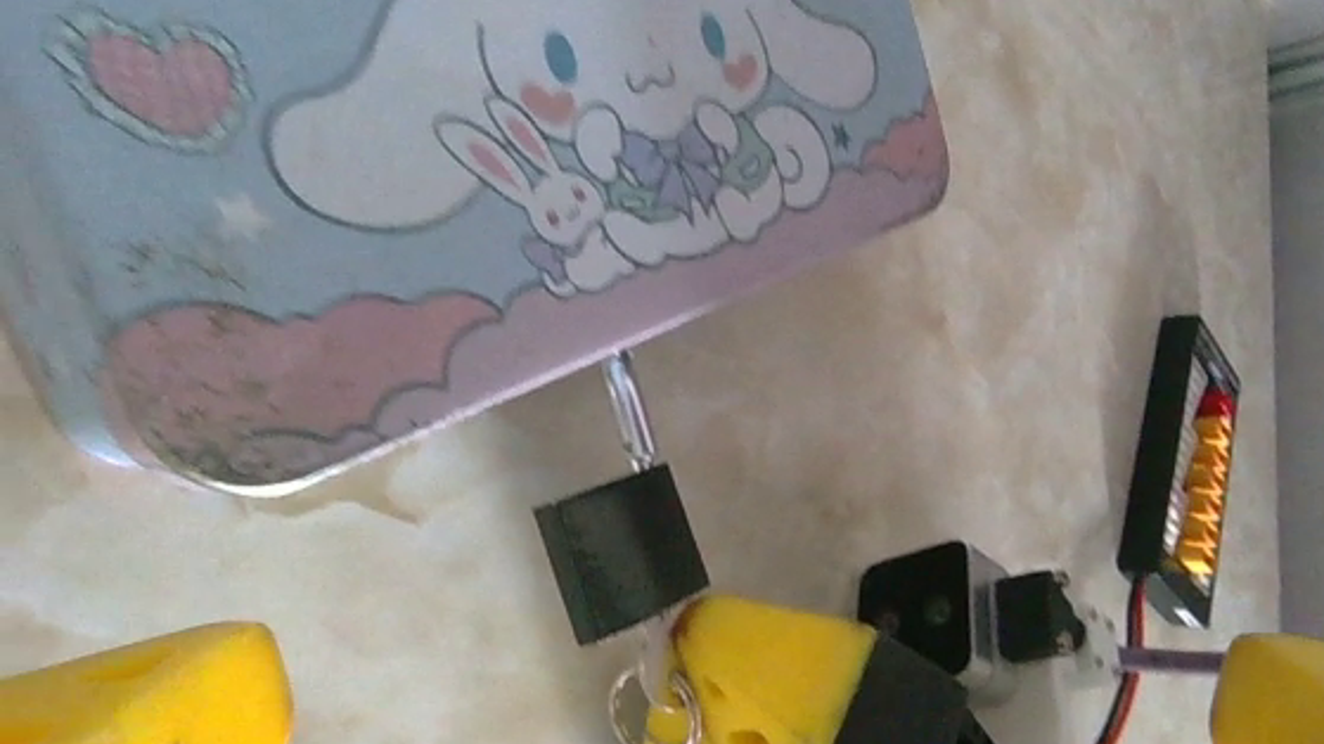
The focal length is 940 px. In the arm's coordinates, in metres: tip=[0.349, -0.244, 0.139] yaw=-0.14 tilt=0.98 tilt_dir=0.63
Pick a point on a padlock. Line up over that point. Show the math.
Padlock: pixel (621, 560)
Where the gripper would land: (281, 585)
Gap right in the picture ≈ 0.049 m
Gap up in the picture ≈ 0.005 m
Picture right, in the arm's axes = (cos(yaw), sin(yaw)) = (cos(-0.14), sin(-0.14)) = (0.990, -0.140)
Picture up, in the arm's axes = (-sin(yaw), cos(yaw)) = (0.140, 0.990)
Move = gap right × picture right + gap up × picture up = 0.049 × (0.990, -0.140) + 0.005 × (0.140, 0.990) = (0.049, -0.002) m
Goal = tip + move = (0.349, -0.244) + (0.049, -0.002) = (0.398, -0.246) m
Distance to move = √(0.049² + (-0.002)²) = 0.049 m
Already lined up (within 0.02 m)? 0.049 ≥ 0.02, so no
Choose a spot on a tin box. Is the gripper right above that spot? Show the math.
Tin box: pixel (453, 95)
Where the gripper would land: (281, 585)
Gap right in the picture ≈ -0.010 m, after correcting for the viewing angle (in raw pixels, the point is right of the landing spot)
Gap up in the picture ≈ 0.073 m
Picture right, in the arm's axes = (cos(yaw), sin(yaw)) = (cos(-0.14), sin(-0.14)) = (0.990, -0.140)
Picture up, in the arm's axes = (-sin(yaw), cos(yaw)) = (0.140, 0.990)
Move = gap right × picture right + gap up × picture up = -0.010 × (0.990, -0.140) + 0.073 × (0.140, 0.990) = (0.000, 0.074) m
Goal = tip + move = (0.349, -0.244) + (0.000, 0.074) = (0.349, -0.170) m
Distance to move = √(0.000² + 0.074²) = 0.074 m
Lined up (within 0.02 m)? 0.074 ≥ 0.02, so no
